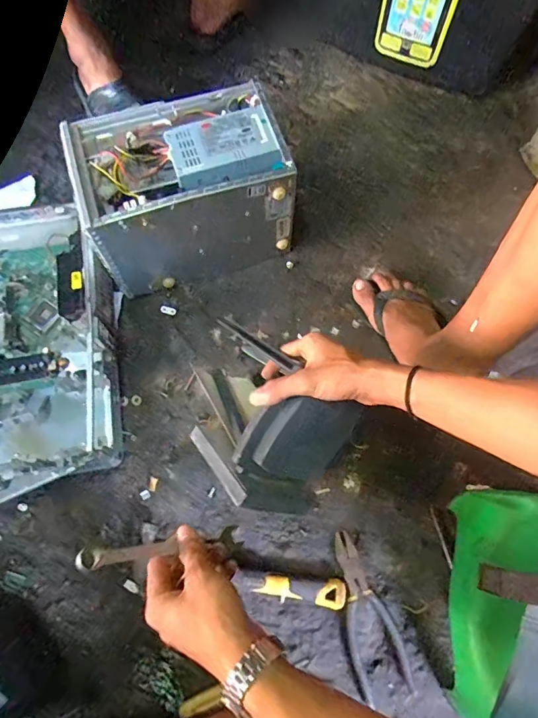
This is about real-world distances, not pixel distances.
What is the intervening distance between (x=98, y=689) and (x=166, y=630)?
27.6cm

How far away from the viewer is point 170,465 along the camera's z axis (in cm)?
66.8

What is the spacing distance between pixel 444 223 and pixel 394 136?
0.657 feet

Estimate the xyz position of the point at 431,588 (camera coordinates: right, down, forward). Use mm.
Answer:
(215, 304, 615)

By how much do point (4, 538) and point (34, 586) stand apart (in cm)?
8.3

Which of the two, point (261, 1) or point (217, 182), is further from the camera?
point (261, 1)

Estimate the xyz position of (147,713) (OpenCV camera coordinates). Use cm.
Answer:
(-14.7, 42.9, 56.3)

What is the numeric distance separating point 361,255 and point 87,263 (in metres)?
0.435

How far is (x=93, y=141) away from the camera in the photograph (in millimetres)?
646

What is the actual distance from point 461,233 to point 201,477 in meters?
0.595

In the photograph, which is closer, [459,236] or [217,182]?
[217,182]

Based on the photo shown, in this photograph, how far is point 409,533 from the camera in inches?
25.04

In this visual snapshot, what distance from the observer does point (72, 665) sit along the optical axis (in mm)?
564

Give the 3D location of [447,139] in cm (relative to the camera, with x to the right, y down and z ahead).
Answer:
(33.3, -40.9, 86.4)

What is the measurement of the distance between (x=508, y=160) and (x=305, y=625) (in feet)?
2.764

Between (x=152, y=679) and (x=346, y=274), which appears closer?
(x=152, y=679)

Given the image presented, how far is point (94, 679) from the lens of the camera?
56.4 cm

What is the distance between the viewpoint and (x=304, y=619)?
1.975 feet

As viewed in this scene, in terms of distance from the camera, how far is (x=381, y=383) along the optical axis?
44.8cm

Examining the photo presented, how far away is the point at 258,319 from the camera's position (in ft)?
2.390

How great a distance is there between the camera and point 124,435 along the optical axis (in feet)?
2.242

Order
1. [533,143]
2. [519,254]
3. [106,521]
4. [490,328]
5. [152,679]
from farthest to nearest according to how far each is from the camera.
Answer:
[533,143] > [106,521] > [152,679] > [490,328] > [519,254]

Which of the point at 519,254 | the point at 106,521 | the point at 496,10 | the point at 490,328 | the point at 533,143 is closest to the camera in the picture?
the point at 519,254
